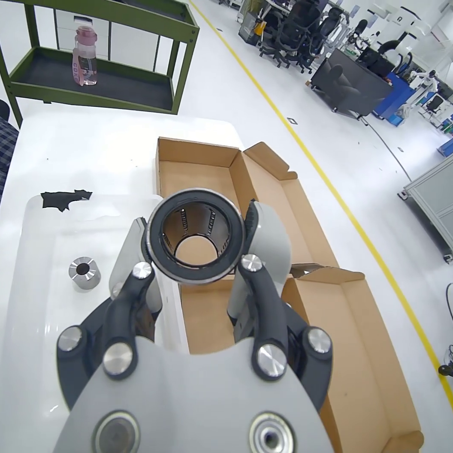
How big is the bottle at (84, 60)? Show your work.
True size ≈ 22.0 cm
Edges: (84, 25), (84, 84)
Size in pixels = 84 - 25 = 59 px
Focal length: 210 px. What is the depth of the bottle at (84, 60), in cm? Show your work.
Distance = focal length * true size / size in pixels = 210 * 22.0 / 59 = 78.3 cm
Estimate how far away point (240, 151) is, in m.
0.530
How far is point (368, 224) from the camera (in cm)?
170.7
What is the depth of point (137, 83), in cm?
101.1
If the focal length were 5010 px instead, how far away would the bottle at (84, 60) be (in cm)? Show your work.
Distance = focal length * true size / size in pixels = 5010 * 22.0 / 59 = 1868.1 cm
